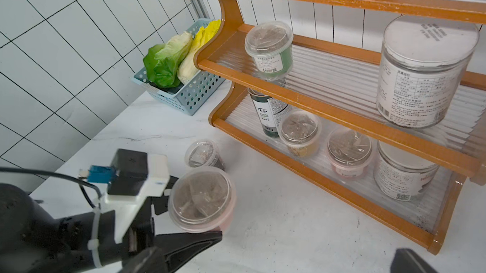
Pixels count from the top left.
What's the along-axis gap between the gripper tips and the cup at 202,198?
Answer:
0.166 m
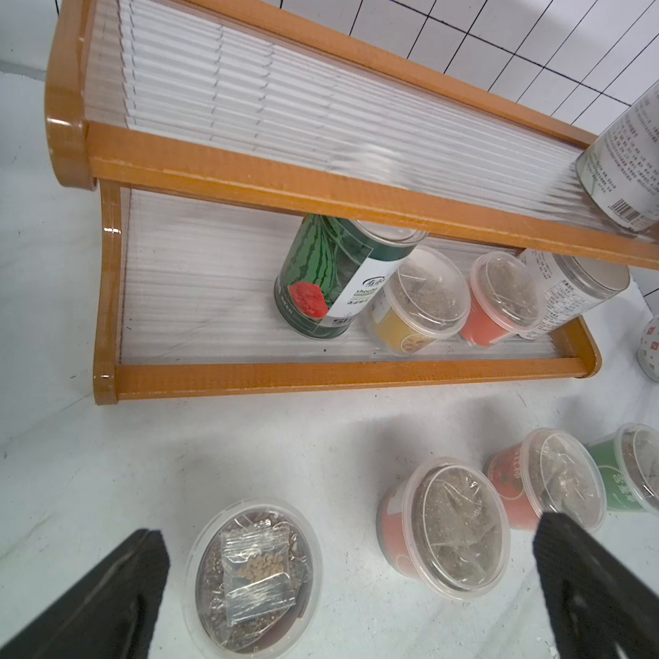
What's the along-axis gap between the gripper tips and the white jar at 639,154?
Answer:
0.232 m
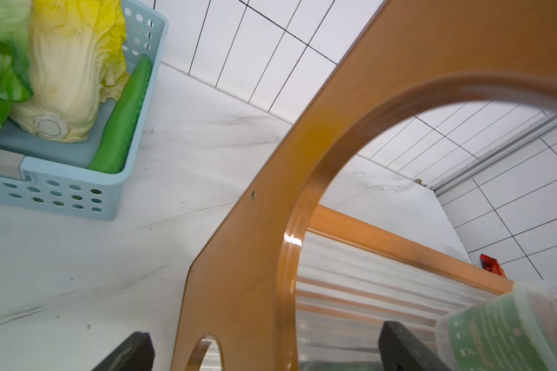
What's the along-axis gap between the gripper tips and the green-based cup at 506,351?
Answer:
0.022 m
